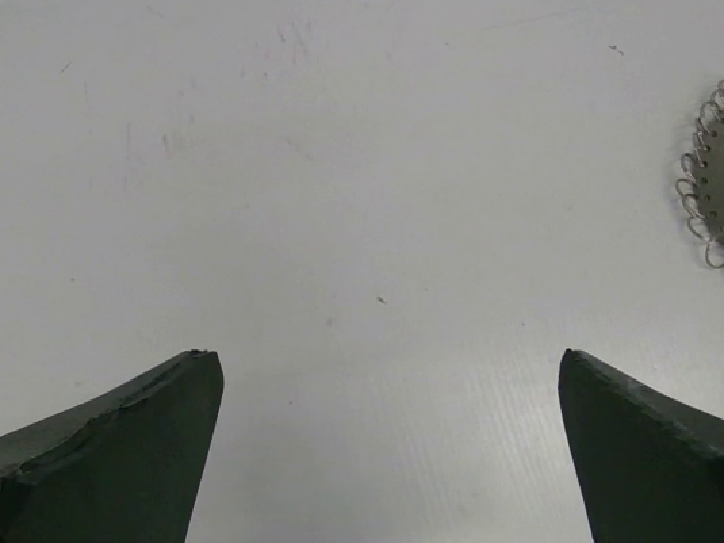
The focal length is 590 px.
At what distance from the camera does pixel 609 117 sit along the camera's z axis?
38.4 centimetres

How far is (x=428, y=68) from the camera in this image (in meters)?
0.41

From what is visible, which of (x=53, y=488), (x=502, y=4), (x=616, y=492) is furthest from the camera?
(x=502, y=4)

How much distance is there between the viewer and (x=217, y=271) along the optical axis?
0.40m

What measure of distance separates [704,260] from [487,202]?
0.14 meters

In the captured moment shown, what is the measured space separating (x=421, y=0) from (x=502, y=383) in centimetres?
27.6

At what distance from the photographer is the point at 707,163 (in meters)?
0.37

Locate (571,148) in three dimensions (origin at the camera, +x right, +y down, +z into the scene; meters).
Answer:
(0.138, -0.081, 0.382)

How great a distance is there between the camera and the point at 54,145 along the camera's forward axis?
0.44 m

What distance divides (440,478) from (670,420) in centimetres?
27.1

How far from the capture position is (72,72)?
0.45 meters

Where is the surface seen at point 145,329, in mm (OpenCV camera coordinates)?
(-142, 38, 393)

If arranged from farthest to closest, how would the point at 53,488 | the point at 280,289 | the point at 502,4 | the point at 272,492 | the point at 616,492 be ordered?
the point at 502,4, the point at 280,289, the point at 272,492, the point at 616,492, the point at 53,488

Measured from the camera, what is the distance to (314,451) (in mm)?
359

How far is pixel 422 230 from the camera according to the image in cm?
38.3

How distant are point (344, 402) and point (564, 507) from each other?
14.4 cm

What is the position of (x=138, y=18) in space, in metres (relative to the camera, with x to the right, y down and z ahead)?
(-0.168, -0.190, 0.455)

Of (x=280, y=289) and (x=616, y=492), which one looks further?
(x=280, y=289)

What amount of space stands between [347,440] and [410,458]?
4.0cm

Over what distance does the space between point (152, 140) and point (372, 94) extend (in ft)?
0.52

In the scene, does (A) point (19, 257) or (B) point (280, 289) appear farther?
(A) point (19, 257)

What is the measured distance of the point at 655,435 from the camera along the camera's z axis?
9.0 centimetres

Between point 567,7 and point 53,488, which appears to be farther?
point 567,7
